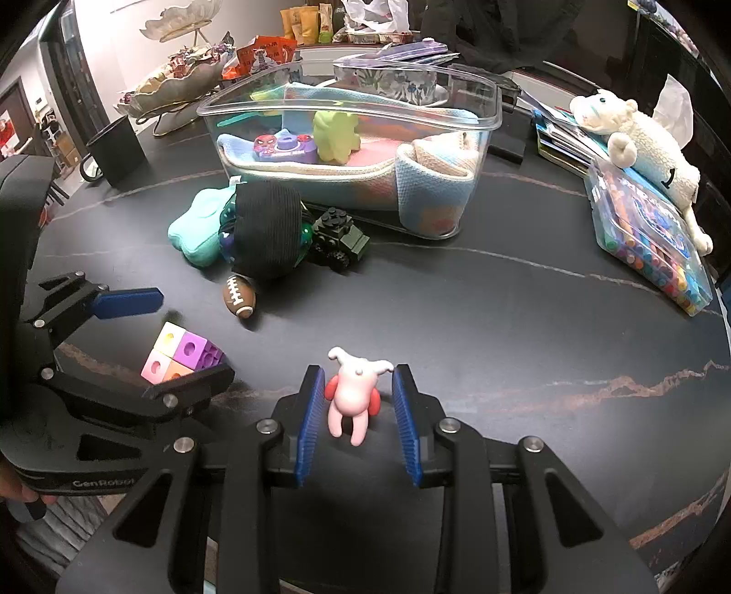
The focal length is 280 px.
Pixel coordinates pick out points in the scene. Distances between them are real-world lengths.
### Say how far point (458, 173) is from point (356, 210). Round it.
around 8 cm

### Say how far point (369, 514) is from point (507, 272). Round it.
around 17 cm

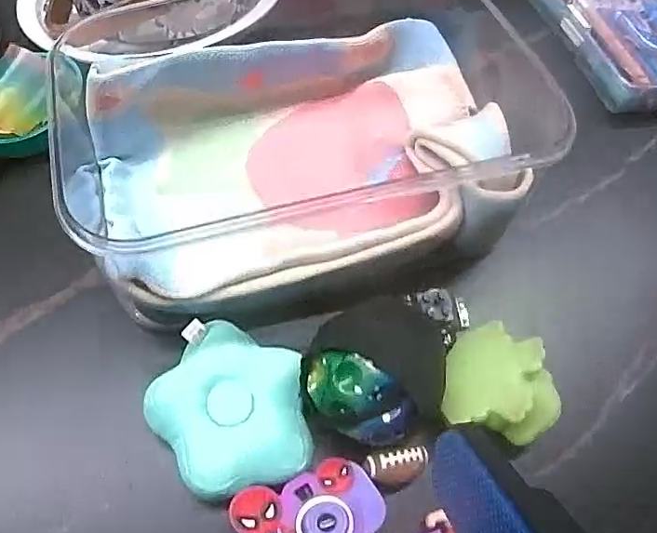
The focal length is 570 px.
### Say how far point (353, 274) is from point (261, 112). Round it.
around 12 cm

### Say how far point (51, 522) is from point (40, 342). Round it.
around 9 cm

